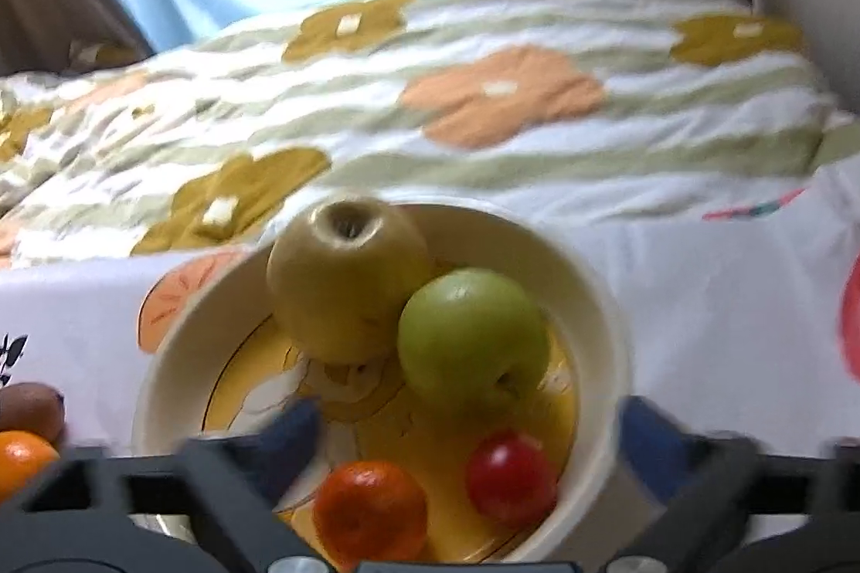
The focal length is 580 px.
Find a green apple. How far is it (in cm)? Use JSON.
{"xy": [474, 334], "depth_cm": 19.4}
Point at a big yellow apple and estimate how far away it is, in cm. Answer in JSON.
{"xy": [346, 280], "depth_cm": 21.6}
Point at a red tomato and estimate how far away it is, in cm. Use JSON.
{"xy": [510, 478], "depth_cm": 17.8}
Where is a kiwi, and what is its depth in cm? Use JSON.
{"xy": [29, 408], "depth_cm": 22.7}
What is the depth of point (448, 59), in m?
0.885
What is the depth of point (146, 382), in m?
0.221
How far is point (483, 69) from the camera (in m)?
0.837
